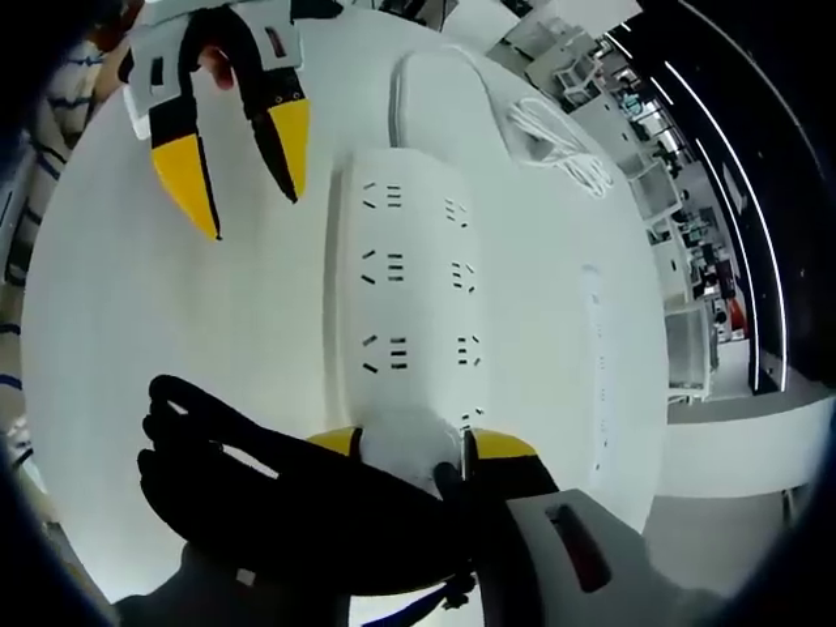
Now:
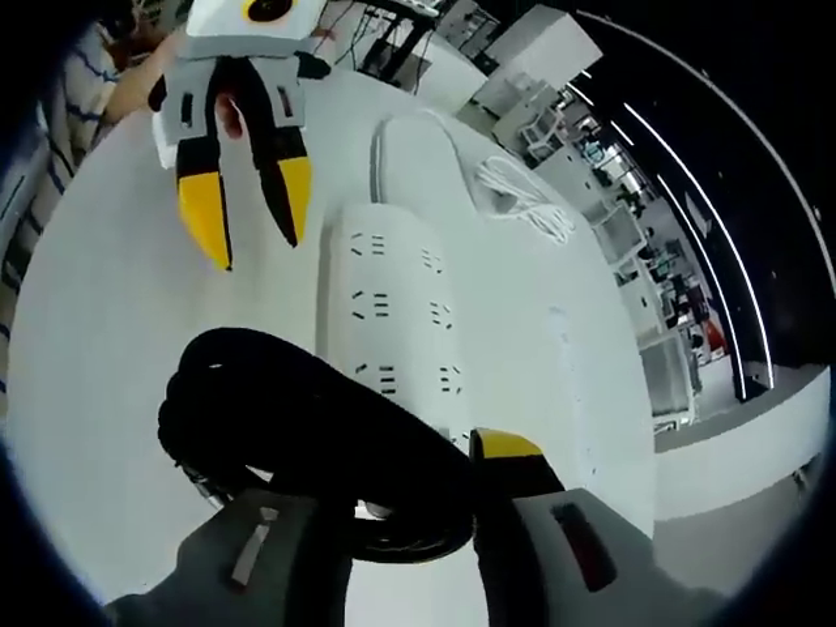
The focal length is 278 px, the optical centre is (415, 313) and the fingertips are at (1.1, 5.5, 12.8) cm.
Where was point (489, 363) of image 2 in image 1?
[512, 329]
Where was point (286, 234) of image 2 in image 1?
[284, 189]
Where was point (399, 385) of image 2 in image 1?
[410, 360]
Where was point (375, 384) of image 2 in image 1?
[384, 359]
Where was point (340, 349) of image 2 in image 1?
[346, 318]
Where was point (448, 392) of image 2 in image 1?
[465, 364]
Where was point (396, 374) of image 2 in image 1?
[408, 346]
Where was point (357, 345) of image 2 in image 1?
[366, 314]
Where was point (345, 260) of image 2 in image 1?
[355, 215]
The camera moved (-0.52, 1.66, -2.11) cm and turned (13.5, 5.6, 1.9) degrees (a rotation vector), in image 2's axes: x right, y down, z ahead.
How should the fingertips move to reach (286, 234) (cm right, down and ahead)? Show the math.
In image 1: (284, 189)
Lens distortion: too large to triangulate
Estimated depth ≈ 13.3 cm
Right of the camera ≈ -6.9 cm
Down from the camera ≈ -4.2 cm
From the fingertips = (right, down, depth) - fingertips = (-6.9, -4.2, 13.3) - (1.1, 5.5, 12.8) = (-8.0, -9.7, 0.5) cm
Would closing now pinch that exact spot? no
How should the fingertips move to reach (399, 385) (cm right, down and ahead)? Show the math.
In image 1: (410, 360)
Lens distortion: small
Corrected for the turn = (410, 360) rotated by (-13.5, -5.6, -1.9) degrees = (384, 433)
Parallax in y = 433 - 385 = 48 px
Pixels from centre = 433 - 313 = 120 px
Depth = (focal length * move down - pixels from centre * move ahead) / parallax = (278 * 1.66 - 120 * (-2.11)) / 48 = (461.48 - (-253.2)) / 48 = 714.68 / 48 = 14.9 cm
Right of the camera = (x - centre x) * depth / focal length = (399 - 415) * 14.9 / 278 = -0.9 cm
Down from the camera = (y - centre y) * depth / focal length = (385 - 313) * 14.9 / 278 = 3.9 cm
From the fingertips = (right, down, depth) - fingertips = (-0.9, 3.9, 14.9) - (1.1, 5.5, 12.8) = (-2.0, -1.6, 2.1) cm
Would closing now pinch that exact spot? no
